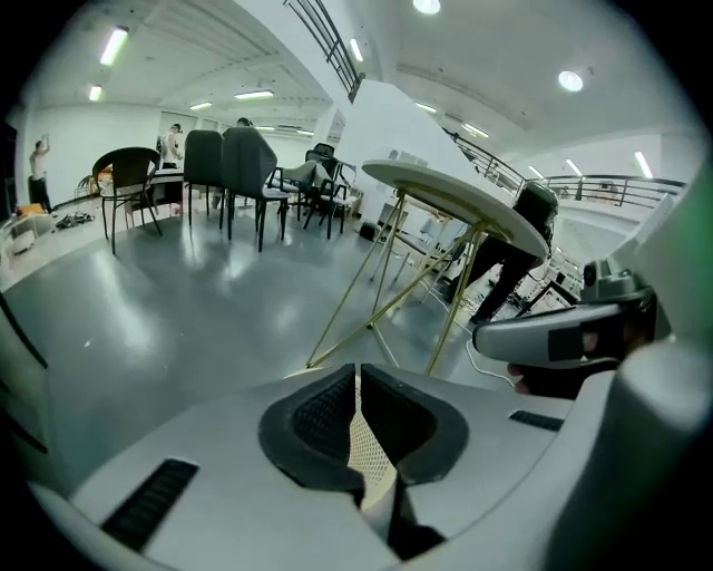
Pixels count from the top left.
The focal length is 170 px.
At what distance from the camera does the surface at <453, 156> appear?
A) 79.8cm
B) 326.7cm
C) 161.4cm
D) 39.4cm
B) 326.7cm
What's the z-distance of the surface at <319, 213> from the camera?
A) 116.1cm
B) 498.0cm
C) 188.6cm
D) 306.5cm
D) 306.5cm
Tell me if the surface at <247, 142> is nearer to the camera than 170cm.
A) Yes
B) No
A) Yes
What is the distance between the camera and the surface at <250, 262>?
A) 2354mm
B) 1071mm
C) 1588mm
B) 1071mm
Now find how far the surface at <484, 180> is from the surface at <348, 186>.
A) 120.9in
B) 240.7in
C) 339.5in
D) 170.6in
D) 170.6in
